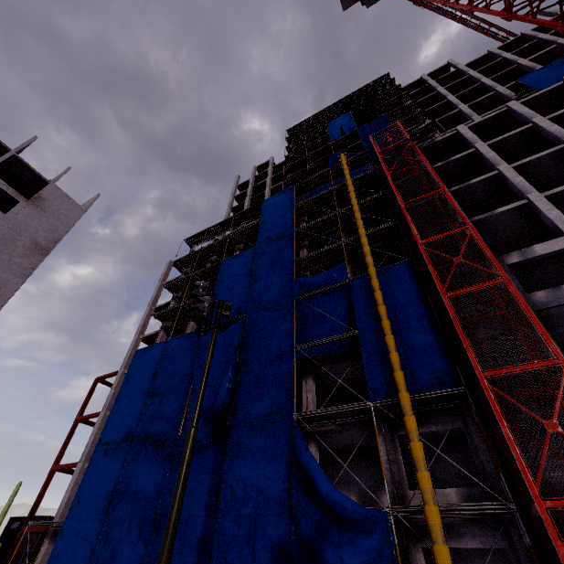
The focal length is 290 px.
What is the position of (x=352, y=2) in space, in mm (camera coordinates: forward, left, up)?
(45978, -11039, 43623)

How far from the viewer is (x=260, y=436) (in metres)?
15.2

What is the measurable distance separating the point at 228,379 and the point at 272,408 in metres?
3.79

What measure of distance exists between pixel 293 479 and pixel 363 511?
3382 millimetres

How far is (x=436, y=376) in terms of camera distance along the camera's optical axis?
12856mm

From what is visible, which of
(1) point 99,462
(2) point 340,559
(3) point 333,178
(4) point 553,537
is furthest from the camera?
(3) point 333,178

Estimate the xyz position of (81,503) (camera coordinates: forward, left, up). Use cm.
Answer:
(1835, 1253, -1387)

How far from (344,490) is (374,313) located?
10511 millimetres

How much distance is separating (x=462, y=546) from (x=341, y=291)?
42.2 ft

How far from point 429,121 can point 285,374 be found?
37709 mm

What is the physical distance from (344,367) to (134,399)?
52.1ft

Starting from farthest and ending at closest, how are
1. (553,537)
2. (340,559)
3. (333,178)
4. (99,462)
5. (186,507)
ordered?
(333,178) → (99,462) → (186,507) → (340,559) → (553,537)

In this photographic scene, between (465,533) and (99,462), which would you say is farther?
(99,462)

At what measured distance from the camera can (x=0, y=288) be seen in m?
25.6

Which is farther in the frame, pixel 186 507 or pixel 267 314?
pixel 267 314

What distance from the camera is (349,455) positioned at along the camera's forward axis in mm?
17926

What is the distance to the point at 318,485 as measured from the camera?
39.0 ft

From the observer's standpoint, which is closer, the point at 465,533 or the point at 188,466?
the point at 188,466

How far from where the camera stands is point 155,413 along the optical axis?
66.0 feet

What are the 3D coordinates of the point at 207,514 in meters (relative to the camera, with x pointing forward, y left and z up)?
(14.02, 3.55, -11.19)

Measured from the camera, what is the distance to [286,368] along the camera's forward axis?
17.1 m

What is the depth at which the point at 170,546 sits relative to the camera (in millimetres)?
7861

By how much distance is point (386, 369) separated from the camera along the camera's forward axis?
1415cm
